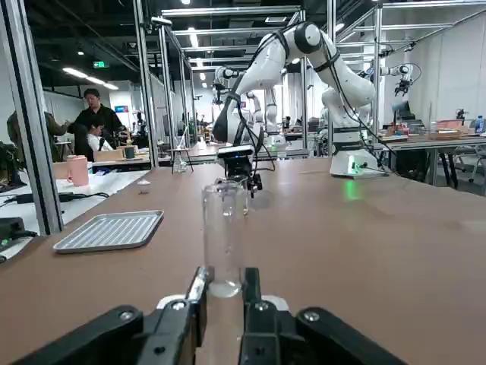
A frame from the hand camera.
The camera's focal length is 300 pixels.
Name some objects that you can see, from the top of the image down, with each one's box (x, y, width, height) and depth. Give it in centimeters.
- cardboard box: [93, 149, 31, 13], 268.7 cm
- pink mug: [67, 155, 22, 31], 149.7 cm
- gray metal tray: [53, 211, 111, 42], 72.1 cm

